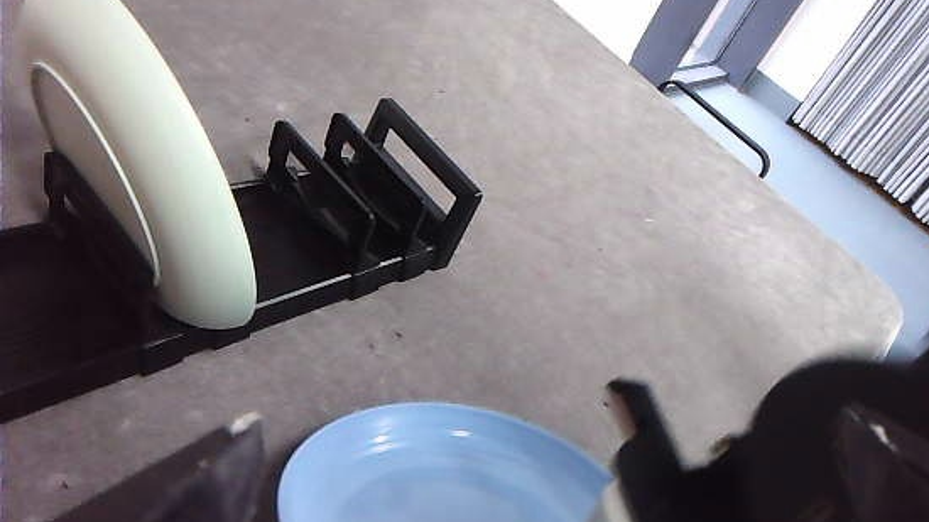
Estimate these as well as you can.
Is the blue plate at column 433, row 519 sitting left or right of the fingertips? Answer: left
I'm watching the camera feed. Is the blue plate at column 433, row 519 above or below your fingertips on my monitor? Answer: below
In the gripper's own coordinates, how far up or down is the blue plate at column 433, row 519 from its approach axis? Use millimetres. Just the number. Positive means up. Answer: -230
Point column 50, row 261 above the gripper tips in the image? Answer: yes
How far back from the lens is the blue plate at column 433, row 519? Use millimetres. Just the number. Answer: 442
